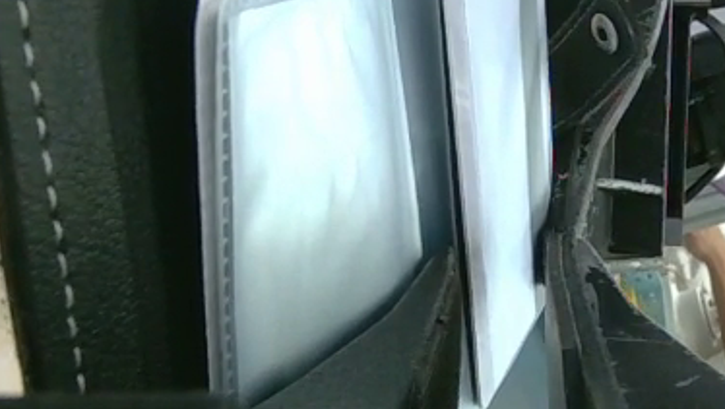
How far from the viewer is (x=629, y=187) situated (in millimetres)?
245

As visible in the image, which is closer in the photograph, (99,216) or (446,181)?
(99,216)

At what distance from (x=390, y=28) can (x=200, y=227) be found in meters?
0.04

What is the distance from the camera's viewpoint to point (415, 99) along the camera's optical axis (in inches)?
5.02

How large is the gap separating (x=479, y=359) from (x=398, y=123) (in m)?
0.04

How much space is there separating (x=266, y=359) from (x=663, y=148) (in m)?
0.18

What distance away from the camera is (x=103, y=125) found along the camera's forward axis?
0.09 m

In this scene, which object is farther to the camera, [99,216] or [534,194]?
[534,194]

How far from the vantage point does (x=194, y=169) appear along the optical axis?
101 millimetres

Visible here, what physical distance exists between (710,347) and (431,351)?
4.247ft

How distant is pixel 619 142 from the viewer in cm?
24.9

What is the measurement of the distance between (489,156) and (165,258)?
64 mm

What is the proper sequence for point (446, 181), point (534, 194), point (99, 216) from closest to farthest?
point (99, 216), point (446, 181), point (534, 194)

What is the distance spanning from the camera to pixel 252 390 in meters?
0.10

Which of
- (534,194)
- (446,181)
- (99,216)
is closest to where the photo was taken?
(99,216)

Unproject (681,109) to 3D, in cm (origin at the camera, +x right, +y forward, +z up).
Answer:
(10.5, 26.2, 3.1)

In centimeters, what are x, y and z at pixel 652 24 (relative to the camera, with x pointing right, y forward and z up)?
(8.5, 23.4, 5.3)

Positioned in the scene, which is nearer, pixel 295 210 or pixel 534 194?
pixel 295 210

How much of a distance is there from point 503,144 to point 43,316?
8.6 centimetres

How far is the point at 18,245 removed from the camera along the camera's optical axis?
0.275 ft

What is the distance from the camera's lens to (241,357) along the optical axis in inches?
3.80

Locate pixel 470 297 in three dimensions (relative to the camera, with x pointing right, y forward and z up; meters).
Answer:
(0.019, 0.142, -0.016)

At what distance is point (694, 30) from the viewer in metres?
0.34
